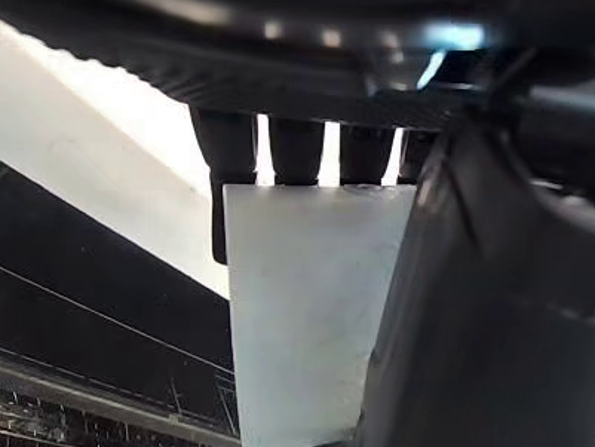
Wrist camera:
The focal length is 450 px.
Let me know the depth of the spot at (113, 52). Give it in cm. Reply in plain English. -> Its depth is about 6.2 centimeters.
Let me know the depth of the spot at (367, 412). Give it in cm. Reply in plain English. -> Its depth is about 8.0 centimeters.
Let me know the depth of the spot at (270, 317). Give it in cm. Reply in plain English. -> Its depth is about 11.4 centimeters.
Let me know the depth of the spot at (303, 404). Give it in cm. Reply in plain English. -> Its depth is about 11.6 centimeters.
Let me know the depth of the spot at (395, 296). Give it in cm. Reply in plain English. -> Its depth is about 7.2 centimeters.
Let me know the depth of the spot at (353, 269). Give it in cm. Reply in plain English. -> Its depth is about 11.2 centimeters.
